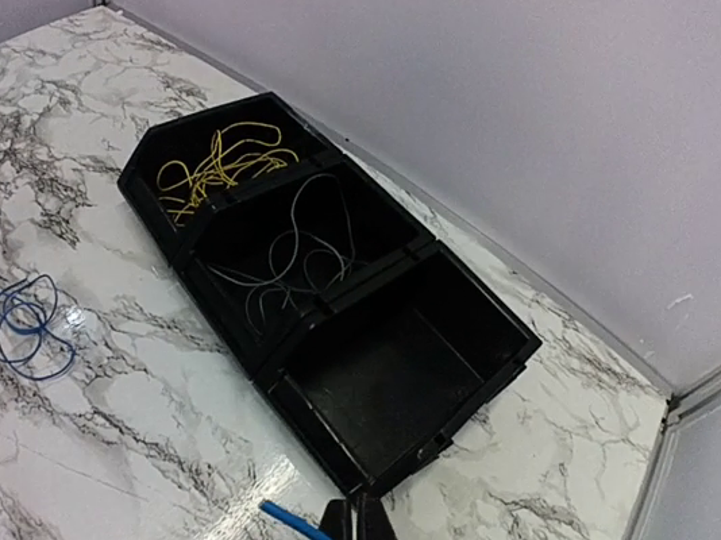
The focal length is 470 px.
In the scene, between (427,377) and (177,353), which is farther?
(427,377)

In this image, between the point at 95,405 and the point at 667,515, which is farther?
the point at 667,515

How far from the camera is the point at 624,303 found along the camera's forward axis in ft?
1.515

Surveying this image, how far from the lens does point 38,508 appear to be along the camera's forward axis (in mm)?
242

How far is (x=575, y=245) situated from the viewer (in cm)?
46.9

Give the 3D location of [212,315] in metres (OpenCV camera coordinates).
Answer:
(-0.111, 0.034, 0.339)

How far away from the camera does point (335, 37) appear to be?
0.511 meters

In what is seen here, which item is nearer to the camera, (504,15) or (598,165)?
(504,15)

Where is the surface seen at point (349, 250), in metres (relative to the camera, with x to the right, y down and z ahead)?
(-0.011, -0.019, 0.448)

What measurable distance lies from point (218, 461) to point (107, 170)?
333 millimetres

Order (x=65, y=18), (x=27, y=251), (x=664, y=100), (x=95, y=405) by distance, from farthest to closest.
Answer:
(x=65, y=18)
(x=27, y=251)
(x=664, y=100)
(x=95, y=405)

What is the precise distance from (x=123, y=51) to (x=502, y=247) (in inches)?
24.57

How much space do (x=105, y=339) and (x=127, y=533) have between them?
0.156 m

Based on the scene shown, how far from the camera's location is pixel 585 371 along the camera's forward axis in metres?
0.433

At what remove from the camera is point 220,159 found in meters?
0.452

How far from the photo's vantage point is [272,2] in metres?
0.532

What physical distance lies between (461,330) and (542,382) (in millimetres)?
104

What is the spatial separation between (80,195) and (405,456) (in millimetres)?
401

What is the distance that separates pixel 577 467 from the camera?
36.3cm

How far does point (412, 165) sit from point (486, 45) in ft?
0.588

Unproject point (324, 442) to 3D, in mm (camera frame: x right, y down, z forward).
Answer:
(-23, 113, 293)

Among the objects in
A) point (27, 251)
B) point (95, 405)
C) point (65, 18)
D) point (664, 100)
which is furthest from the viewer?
point (65, 18)

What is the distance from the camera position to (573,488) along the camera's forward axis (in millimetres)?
350
